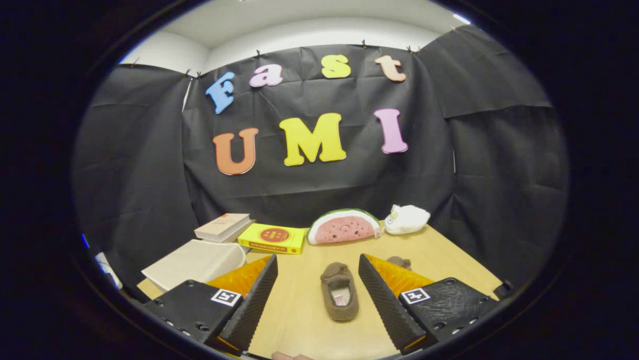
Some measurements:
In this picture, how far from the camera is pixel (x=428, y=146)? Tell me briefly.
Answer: In camera coordinates, pixel (x=428, y=146) has a depth of 84.9 centimetres.
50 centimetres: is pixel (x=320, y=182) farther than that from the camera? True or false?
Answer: True
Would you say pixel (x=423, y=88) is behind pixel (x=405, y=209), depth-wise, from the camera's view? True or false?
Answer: True
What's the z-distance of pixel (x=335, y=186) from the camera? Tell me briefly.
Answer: The distance between the lens and pixel (x=335, y=186) is 93.4 centimetres.
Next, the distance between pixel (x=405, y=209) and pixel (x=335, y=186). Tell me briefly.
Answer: The actual distance between pixel (x=405, y=209) and pixel (x=335, y=186) is close to 41.8 centimetres.
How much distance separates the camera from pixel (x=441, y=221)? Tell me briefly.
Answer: The camera is separated from pixel (x=441, y=221) by 86.6 centimetres.
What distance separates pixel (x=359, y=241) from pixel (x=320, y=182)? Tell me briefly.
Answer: distance from pixel (x=359, y=241) to pixel (x=320, y=182) is roughly 44.0 centimetres
